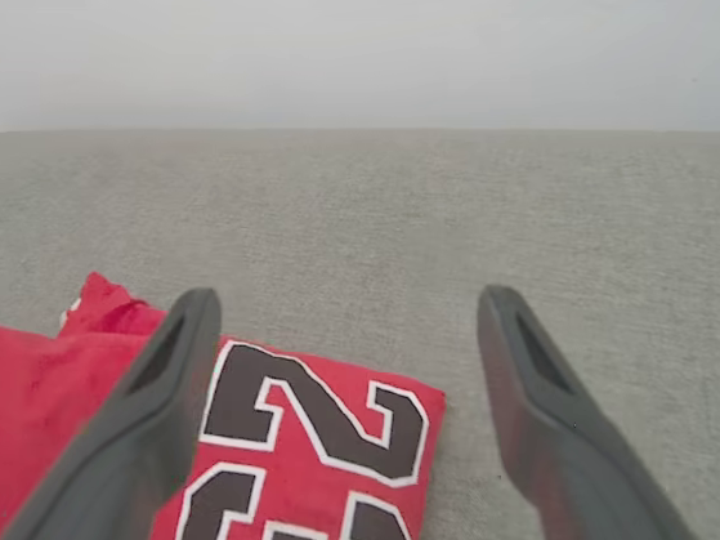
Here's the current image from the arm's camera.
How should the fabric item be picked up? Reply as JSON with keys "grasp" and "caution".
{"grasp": "pinch a fold or edge of the fabric between the fingers and lift slowly", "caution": "it is soft and may unfold or slip when lifted"}
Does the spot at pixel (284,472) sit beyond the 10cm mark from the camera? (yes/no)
Yes
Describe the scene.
A red piece of fabric with black, white-outlined numerals lies on a plain grey surface, towards the lower left. Two dark grey gripper fingers reach in from the bottom of the view. Behind the surface is a pale, plain background.
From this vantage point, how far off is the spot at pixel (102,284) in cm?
About 31.1cm
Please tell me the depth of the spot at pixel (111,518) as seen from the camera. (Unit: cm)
About 7.2cm
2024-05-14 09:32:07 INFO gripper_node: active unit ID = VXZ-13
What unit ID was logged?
The logged unit ID was VXZ-13.
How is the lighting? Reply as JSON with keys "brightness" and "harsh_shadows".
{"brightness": "moderate, even", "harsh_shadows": false}
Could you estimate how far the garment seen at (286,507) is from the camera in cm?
About 21.4cm
